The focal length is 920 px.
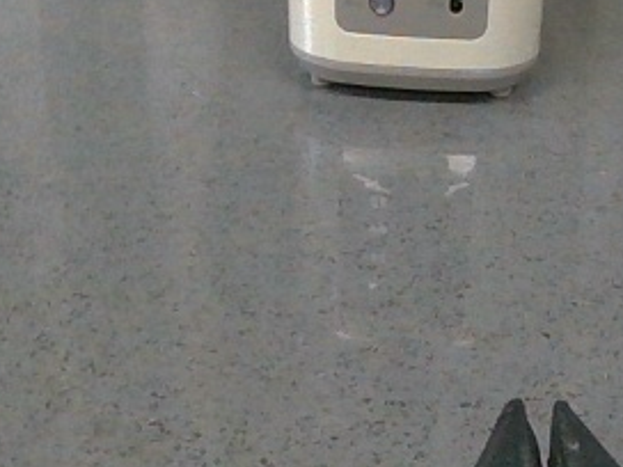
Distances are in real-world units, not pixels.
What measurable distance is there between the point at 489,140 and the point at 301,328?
195 millimetres

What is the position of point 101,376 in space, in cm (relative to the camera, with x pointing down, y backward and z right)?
(5.2, -34.4, -7.5)

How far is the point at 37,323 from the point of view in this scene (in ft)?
1.226

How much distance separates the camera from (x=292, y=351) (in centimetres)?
35.1

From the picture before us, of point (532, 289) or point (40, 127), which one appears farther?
point (40, 127)

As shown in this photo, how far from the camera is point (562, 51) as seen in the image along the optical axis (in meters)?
0.626

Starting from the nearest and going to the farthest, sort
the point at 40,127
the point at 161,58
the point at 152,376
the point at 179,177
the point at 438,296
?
the point at 152,376 < the point at 438,296 < the point at 179,177 < the point at 40,127 < the point at 161,58

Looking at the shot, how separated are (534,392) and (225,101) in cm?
29.9

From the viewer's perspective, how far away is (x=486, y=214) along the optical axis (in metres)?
0.434

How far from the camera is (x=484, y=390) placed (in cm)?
32.7

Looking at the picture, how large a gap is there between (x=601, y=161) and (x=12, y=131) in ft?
1.058

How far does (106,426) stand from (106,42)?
39.0 cm

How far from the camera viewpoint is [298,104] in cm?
55.1

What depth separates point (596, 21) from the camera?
680 millimetres

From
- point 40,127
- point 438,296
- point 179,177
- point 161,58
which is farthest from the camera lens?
point 161,58

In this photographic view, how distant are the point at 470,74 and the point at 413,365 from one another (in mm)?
232

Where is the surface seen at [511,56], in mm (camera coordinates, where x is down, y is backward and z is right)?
(-102, -515, 115)

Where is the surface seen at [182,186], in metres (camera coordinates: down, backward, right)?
(-0.023, -0.468, -0.063)

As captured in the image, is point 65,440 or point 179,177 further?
point 179,177

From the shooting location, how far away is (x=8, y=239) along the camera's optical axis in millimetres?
430

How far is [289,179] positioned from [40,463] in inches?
8.10

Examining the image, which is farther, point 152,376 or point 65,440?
point 152,376

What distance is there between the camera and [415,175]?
0.471 meters
